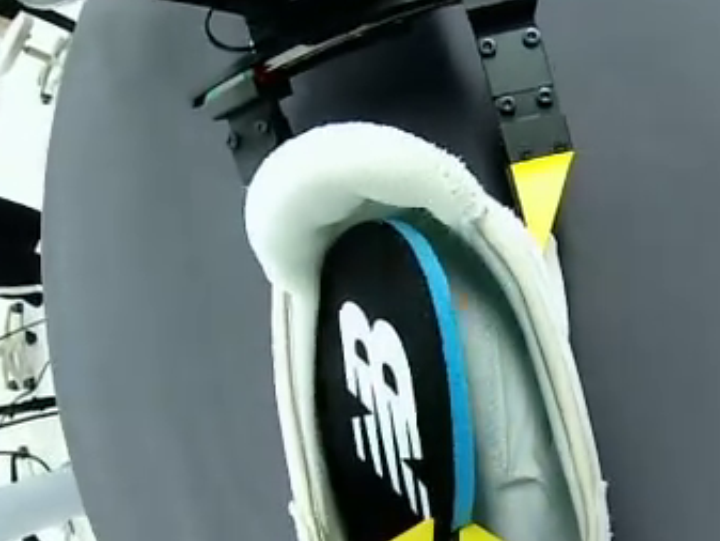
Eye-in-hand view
Measured from the camera, point (127, 48) sits behind point (454, 473) by 0.215 metres.
Of point (494, 90) and point (394, 296), the one sitting further away is point (494, 90).
The distance from point (127, 48) to point (398, 317) is 0.358 metres.
From the lens, point (490, 294) is about 0.103 metres away.
